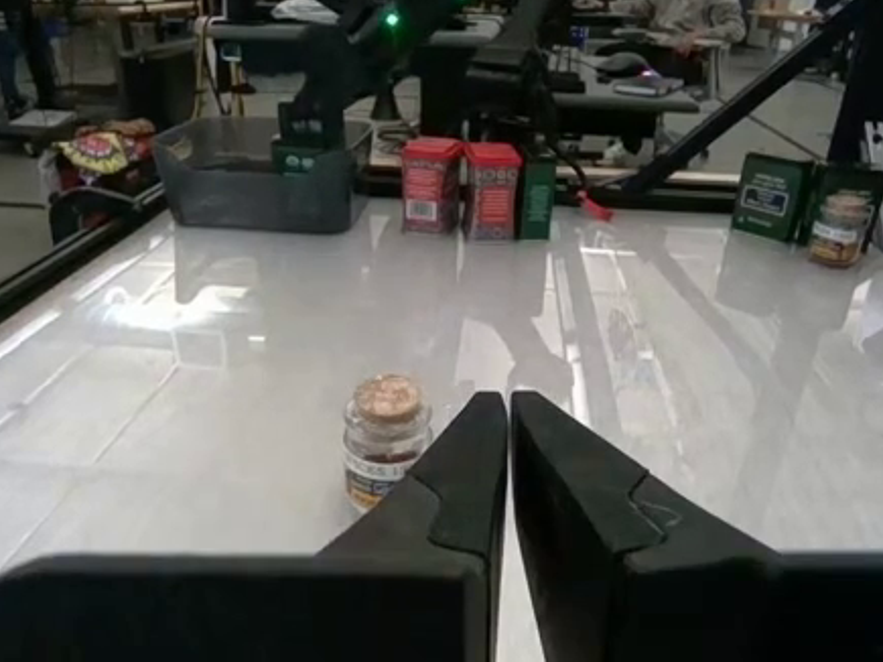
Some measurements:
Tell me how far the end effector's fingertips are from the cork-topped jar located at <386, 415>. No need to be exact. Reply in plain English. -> Distance from the claw tips to the cork-topped jar located at <386, 415> is estimated at 17 cm.
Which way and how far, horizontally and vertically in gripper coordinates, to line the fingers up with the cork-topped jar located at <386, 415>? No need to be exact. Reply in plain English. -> In the gripper's own frame, pointing the fingers straight at the cork-topped jar located at <386, 415> calls for a shift of 4 cm left and 8 cm down.
